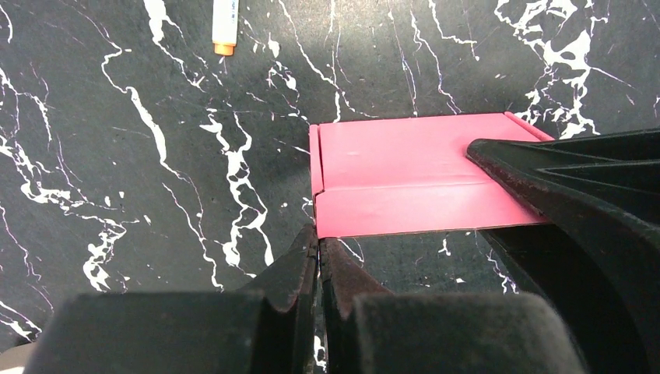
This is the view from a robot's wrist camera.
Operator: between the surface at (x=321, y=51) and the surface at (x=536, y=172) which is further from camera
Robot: the surface at (x=321, y=51)
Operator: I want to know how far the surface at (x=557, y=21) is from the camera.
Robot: 19.5 centimetres
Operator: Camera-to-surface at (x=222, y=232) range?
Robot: 24.2 centimetres
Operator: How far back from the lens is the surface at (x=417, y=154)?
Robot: 16.6 centimetres
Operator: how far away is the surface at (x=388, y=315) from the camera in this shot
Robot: 3.2 centimetres
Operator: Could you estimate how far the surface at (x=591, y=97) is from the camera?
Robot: 21.3 centimetres
